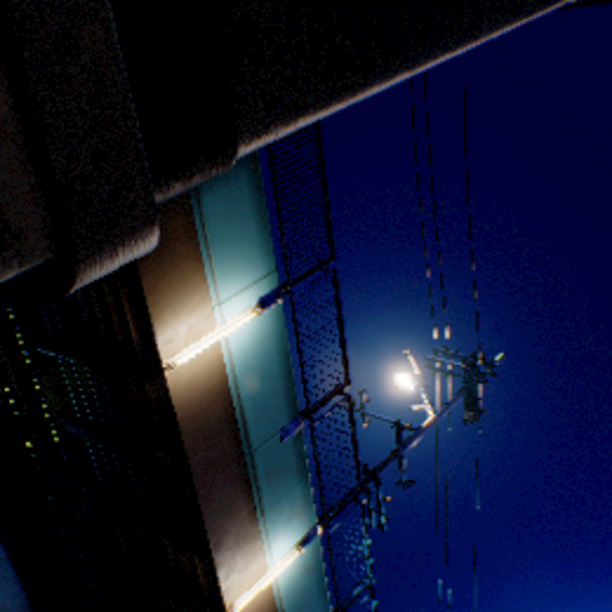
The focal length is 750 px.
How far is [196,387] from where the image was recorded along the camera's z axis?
1115 cm

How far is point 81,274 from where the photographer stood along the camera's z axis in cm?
829

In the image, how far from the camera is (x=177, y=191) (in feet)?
30.8

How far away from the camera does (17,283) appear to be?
8656 millimetres

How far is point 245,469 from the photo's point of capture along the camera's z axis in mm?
12421
